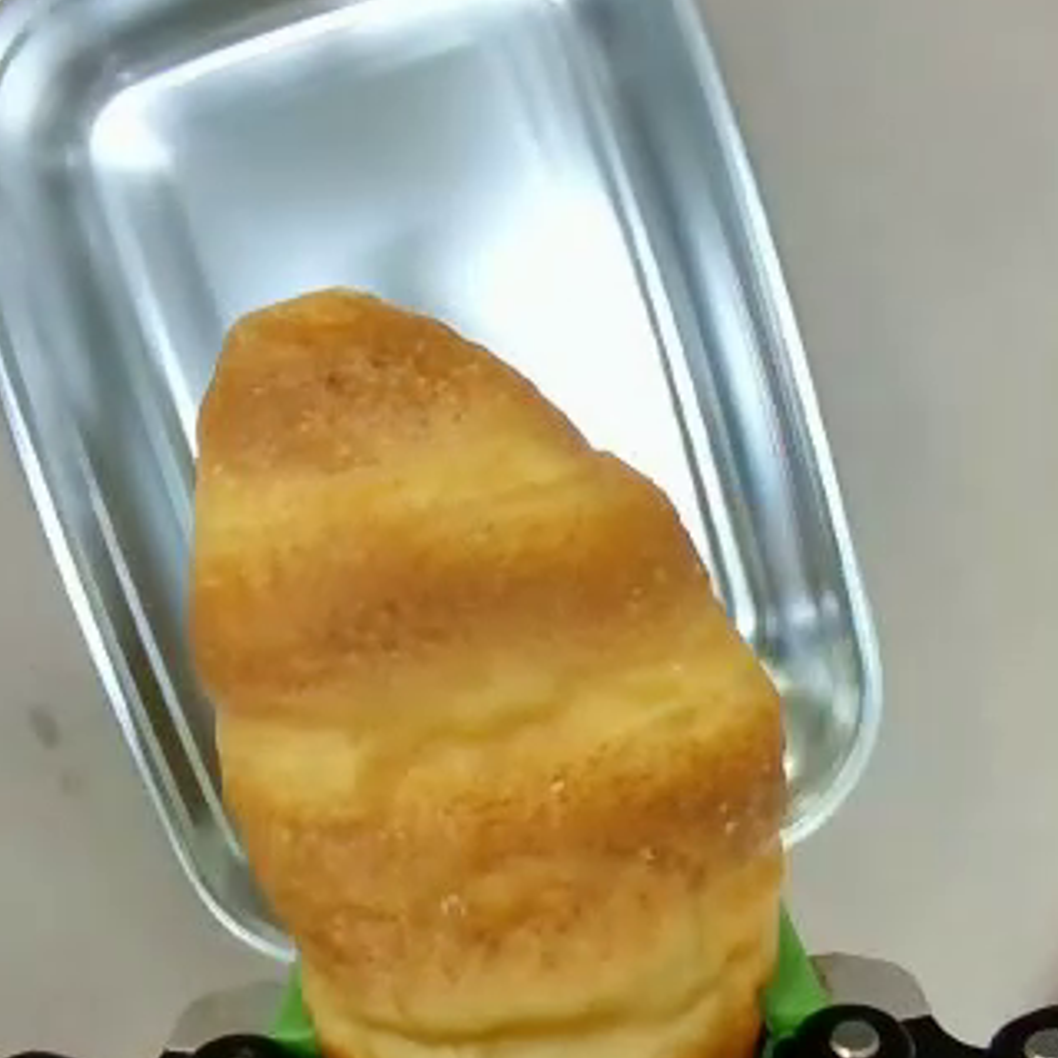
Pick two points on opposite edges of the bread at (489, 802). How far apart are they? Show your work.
True span: about 5.1 cm
Edge pixels: (264, 891), (774, 691)
Apparent span = sqrt((774 - 264)^2 + (891 - 691)^2) = 548 px
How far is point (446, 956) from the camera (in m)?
0.100
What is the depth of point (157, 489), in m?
0.242
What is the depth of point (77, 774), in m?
0.265
